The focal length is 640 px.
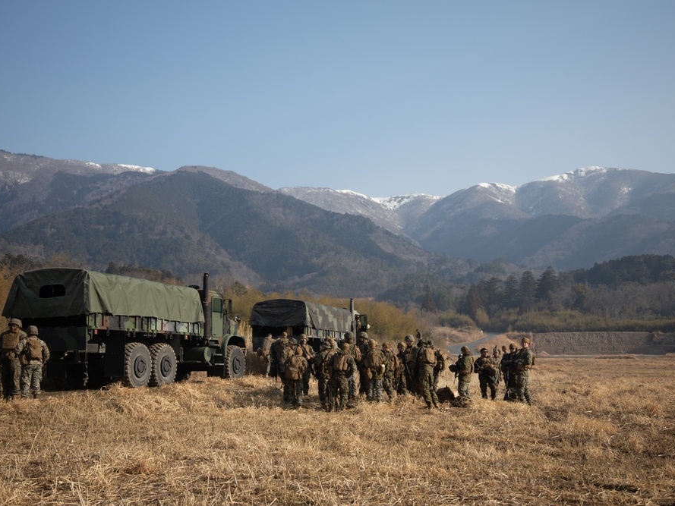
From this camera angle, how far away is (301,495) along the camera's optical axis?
269 inches

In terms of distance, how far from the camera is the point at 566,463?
868cm

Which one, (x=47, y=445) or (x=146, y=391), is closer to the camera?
(x=47, y=445)

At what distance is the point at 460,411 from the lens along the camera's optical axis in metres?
14.0

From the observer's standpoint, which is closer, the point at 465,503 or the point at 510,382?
the point at 465,503

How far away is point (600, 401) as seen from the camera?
54.3 ft

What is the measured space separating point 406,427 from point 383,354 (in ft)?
12.7

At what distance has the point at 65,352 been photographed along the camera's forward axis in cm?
1474

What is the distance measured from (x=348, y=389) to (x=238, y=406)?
248cm

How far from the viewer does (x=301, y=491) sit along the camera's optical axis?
692cm

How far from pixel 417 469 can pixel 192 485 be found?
2.72 metres

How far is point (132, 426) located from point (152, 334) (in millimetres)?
5835

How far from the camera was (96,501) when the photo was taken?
6591 millimetres

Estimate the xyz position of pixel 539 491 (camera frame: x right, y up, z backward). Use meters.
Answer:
(2.28, -2.69, -7.27)

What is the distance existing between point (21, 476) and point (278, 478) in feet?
9.74

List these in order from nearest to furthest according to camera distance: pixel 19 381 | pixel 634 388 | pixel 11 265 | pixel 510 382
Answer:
pixel 19 381
pixel 510 382
pixel 634 388
pixel 11 265

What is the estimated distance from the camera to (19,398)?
13.5 m

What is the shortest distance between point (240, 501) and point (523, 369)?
443 inches

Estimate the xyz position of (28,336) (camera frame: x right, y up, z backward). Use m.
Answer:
(-6.72, -1.82, -13.95)

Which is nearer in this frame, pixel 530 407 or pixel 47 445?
pixel 47 445

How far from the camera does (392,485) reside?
729 centimetres

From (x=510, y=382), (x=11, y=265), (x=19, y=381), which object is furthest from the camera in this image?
(x=11, y=265)

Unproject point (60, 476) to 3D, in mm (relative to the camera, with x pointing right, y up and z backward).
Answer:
(-3176, -2560, -7354)
